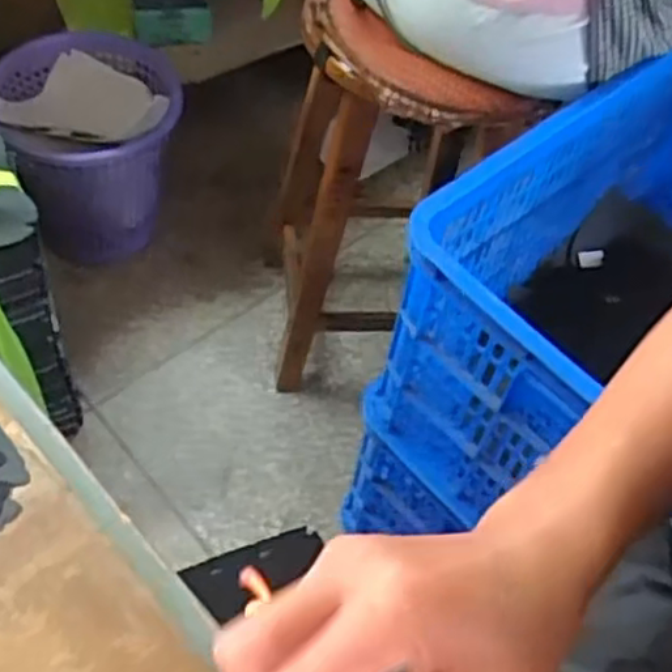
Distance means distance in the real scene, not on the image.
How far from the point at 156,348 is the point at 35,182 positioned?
0.315 metres

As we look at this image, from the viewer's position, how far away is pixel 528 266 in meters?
1.071

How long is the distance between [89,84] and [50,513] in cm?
110.6

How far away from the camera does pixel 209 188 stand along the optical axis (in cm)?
159.6

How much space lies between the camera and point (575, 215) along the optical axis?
1060 millimetres

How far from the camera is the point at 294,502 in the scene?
1277 millimetres

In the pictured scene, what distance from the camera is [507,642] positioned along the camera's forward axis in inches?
10.03

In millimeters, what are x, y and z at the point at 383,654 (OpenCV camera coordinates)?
(13, 84, 241)

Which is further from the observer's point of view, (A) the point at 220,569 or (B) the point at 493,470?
(A) the point at 220,569

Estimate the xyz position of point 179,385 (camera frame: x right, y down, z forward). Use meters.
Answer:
(-0.241, 0.074, 1.377)

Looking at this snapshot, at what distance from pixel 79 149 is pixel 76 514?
0.923m

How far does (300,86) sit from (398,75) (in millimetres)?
724

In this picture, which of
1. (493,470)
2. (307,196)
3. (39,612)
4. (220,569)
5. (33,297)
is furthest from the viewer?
(307,196)

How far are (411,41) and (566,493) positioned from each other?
0.671 metres

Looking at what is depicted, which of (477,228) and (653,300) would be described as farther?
(653,300)

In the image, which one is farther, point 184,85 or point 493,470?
point 184,85

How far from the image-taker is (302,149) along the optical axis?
1278 mm

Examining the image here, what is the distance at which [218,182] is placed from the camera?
63.06 inches

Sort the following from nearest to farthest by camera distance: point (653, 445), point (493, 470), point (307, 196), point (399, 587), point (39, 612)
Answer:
1. point (399, 587)
2. point (653, 445)
3. point (39, 612)
4. point (493, 470)
5. point (307, 196)

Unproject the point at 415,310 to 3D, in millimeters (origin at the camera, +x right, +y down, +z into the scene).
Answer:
(73, -24, 812)

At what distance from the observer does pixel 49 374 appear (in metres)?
1.192

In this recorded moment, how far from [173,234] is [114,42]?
0.329 metres

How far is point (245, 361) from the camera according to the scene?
1.413m
